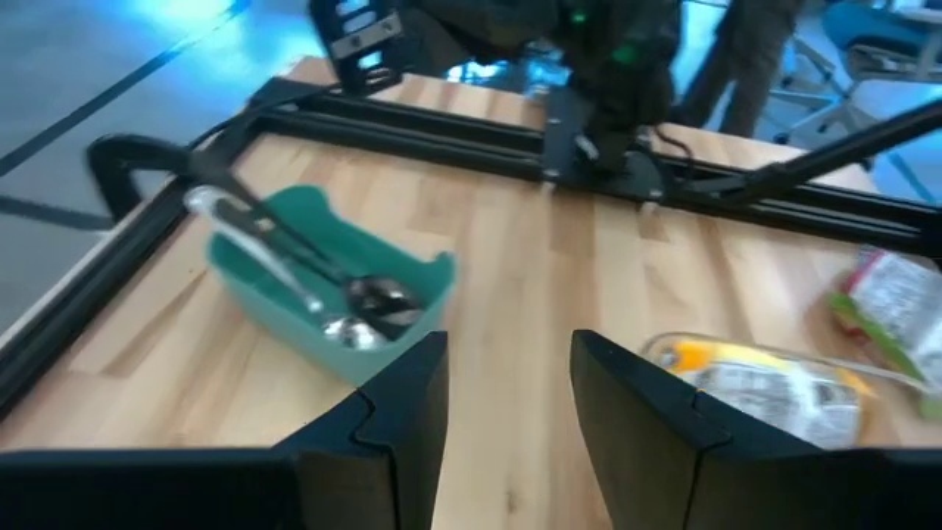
The side of the gripper that the teal utensil holder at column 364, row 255 is on is the left.
The fingertips would draw level with the teal utensil holder after a forward move of 0.257 m.
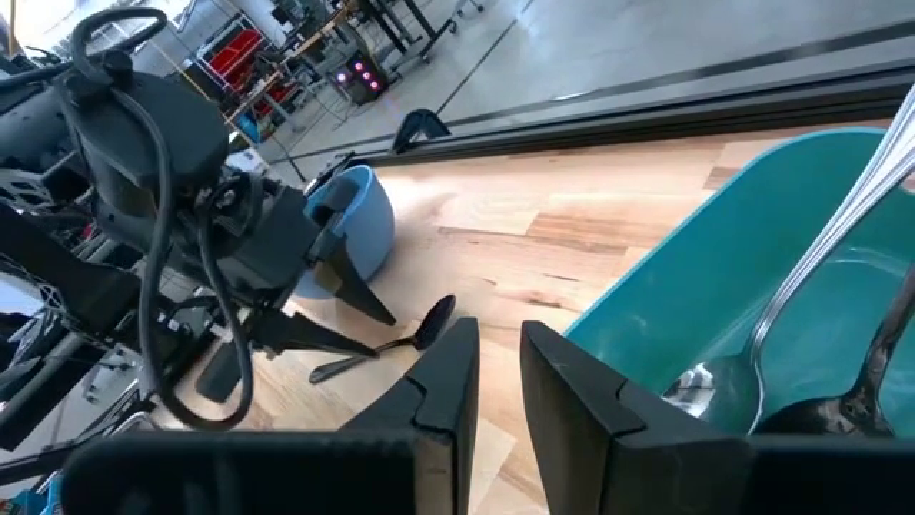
The side of the gripper that the teal bin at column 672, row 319 is on is the right.
The fingertips would draw level with the metal utensil at column 433, row 322 after a forward move of 0.212 m.
